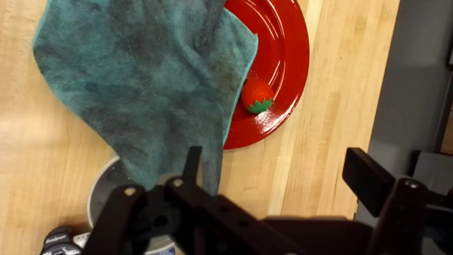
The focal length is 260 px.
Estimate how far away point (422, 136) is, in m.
2.05
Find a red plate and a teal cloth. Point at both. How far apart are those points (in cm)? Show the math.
Red plate: at (296, 45), depth ≈ 37.7 cm
Teal cloth: at (152, 78), depth ≈ 29.6 cm
Gap across the image ≈ 19.5 cm
Depth gap = 37.7 - 29.6 = 8.1 cm
Straight-line distance = √(gap across the image² + depth gap²) = √(19.5² + 8.1²) = 21.1 cm
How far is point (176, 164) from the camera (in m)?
0.21
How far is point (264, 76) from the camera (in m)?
0.37
